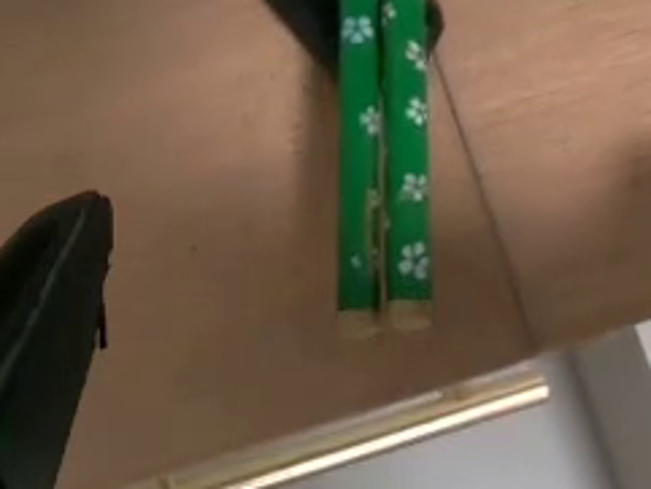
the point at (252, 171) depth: 18.2 centimeters.
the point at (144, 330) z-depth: 17.7 centimeters.
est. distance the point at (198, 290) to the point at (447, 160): 5.7 centimeters.
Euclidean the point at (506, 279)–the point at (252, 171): 5.6 centimeters.
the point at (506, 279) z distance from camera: 18.0 centimeters.
